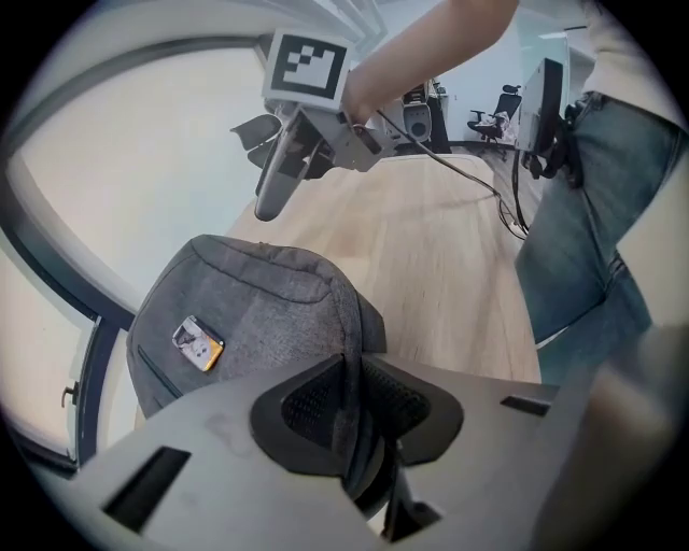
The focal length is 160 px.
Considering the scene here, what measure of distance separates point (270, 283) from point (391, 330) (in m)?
0.144

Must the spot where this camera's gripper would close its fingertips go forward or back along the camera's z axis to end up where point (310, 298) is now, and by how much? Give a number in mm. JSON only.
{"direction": "forward", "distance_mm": 49}

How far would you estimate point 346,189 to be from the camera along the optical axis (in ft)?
1.110

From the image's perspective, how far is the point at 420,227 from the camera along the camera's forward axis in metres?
0.204

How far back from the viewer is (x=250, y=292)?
18.6 centimetres

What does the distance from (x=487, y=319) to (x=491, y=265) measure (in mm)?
64

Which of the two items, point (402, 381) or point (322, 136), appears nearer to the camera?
point (402, 381)

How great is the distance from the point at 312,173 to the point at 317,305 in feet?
0.491

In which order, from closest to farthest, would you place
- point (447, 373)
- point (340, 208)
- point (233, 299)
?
point (447, 373) < point (233, 299) < point (340, 208)

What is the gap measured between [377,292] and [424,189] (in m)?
0.211

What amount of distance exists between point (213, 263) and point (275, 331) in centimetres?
17.4

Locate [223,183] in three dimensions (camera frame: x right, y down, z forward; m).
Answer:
(-0.639, -0.473, 0.652)

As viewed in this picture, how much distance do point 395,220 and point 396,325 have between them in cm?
15.5

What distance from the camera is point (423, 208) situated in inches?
8.82

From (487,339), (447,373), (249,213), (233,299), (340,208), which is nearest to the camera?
(447,373)

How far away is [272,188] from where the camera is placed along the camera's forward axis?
155 millimetres

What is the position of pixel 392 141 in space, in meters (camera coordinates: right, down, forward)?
(0.050, -0.149, 0.147)

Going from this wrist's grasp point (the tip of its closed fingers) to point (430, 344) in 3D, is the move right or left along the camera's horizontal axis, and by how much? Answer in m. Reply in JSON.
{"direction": "right", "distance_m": 0.064}

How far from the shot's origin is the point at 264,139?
696 millimetres

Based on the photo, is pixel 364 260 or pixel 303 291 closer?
pixel 303 291

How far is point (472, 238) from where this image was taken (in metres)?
0.169

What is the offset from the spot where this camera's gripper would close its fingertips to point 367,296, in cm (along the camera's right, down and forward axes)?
(1.4, -3.0, 6.4)

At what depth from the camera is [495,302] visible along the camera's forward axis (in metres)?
0.123

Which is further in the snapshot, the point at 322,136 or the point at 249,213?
the point at 249,213

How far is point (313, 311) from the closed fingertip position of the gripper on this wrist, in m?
0.061

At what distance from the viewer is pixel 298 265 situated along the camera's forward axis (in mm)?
184

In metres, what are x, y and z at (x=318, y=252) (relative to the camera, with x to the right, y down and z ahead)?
(-0.045, -0.035, 0.243)
